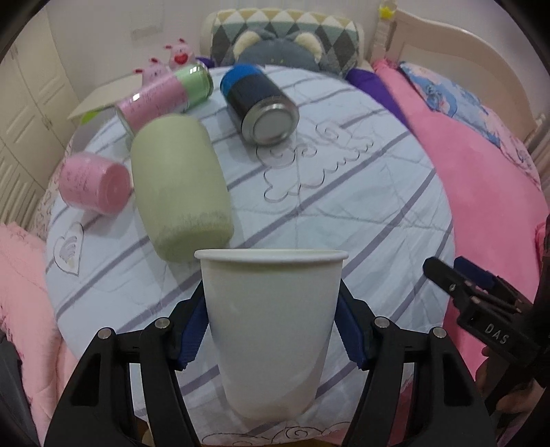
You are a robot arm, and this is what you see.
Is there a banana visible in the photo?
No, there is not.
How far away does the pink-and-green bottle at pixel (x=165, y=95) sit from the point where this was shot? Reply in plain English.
Somewhere near 20.5 cm.
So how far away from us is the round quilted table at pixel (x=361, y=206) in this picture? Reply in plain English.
Close to 18.7 cm.
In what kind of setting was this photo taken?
The photo appears to have been taken indoors, in a bedroom with pink bedding.
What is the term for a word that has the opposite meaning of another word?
Such a word is called an antonym.
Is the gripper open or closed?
The gripper's jaws are open, with a pale object between them.
